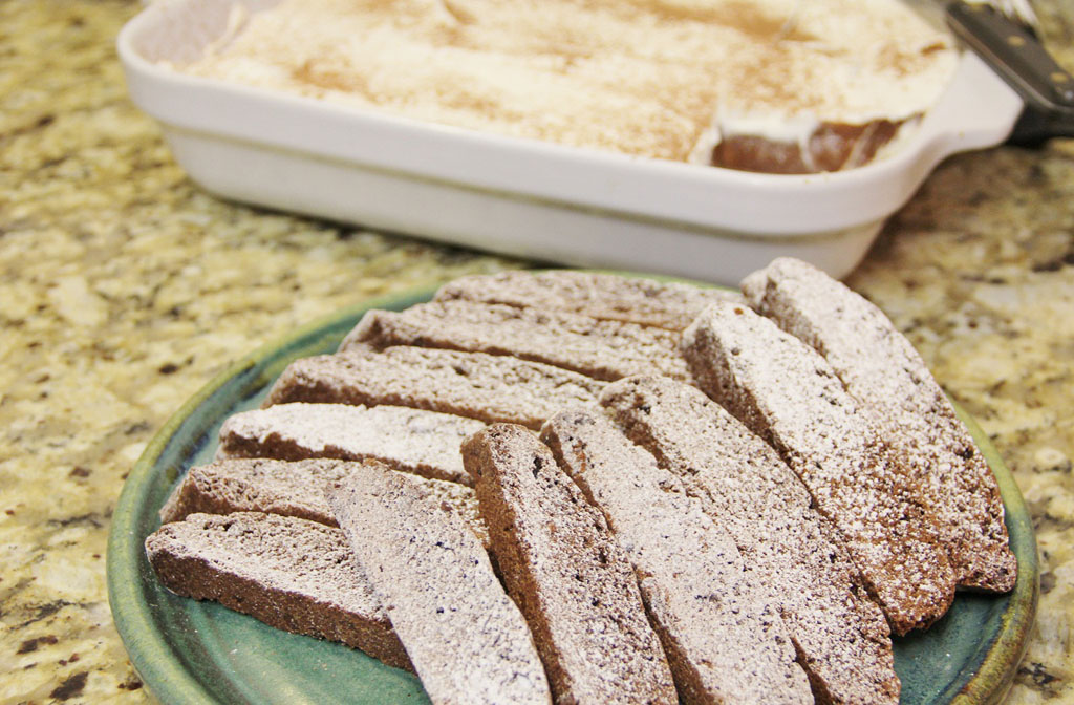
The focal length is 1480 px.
**Question:** distance camera the biscotti slice at pixel (527, 337)
**Answer:** 46.1 cm from the camera.

